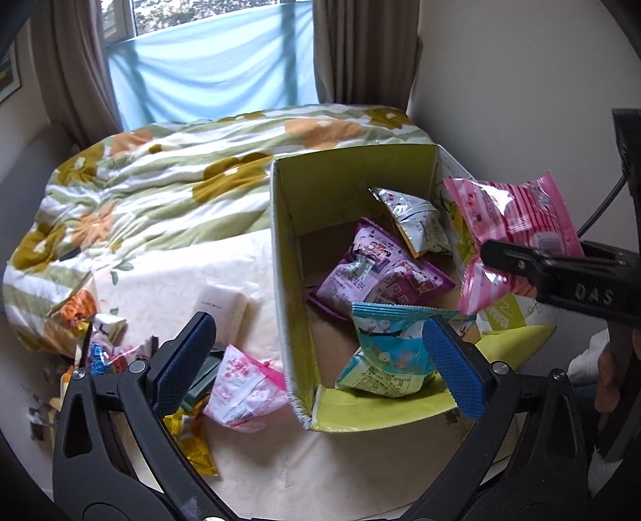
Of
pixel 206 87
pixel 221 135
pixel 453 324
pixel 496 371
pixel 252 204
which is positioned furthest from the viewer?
pixel 206 87

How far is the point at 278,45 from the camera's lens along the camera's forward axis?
3.367ft

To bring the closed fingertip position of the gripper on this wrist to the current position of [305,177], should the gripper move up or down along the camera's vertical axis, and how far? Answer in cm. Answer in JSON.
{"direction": "up", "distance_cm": 12.5}

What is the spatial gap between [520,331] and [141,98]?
183.0 cm

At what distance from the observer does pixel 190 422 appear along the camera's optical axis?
0.609ft

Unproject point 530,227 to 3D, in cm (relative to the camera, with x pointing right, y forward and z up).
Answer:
(14.7, 12.7, 1.2)

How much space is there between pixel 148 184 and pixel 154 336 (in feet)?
2.439

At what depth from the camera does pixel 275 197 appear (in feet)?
0.855

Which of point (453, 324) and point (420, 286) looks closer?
point (453, 324)

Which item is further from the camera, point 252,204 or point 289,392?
point 252,204

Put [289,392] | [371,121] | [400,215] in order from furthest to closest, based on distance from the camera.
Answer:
[371,121] → [400,215] → [289,392]

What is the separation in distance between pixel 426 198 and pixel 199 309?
38.3 cm

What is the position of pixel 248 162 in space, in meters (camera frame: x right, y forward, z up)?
(-0.250, 0.796, 0.284)

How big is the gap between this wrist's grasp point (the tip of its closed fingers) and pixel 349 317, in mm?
146

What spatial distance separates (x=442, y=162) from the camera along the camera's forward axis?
1.072 ft

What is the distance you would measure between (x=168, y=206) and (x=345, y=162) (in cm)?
64.9

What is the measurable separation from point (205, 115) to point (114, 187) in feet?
2.438

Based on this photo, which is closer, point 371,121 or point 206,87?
point 371,121

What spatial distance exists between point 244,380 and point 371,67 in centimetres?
147.2

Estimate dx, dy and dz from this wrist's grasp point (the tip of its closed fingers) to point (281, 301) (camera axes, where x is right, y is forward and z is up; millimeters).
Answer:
(-31, 57, -10)

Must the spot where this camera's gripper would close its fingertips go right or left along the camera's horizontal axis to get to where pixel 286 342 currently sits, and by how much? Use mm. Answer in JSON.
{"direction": "left", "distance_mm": 25}

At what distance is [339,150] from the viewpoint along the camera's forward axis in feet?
1.035

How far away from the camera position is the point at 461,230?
31.0cm

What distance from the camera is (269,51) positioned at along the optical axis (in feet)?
3.420

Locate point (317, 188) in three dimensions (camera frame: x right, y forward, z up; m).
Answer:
(-0.004, 0.341, 0.079)

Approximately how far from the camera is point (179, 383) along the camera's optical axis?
7.0cm

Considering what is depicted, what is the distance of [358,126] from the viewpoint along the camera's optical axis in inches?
35.51
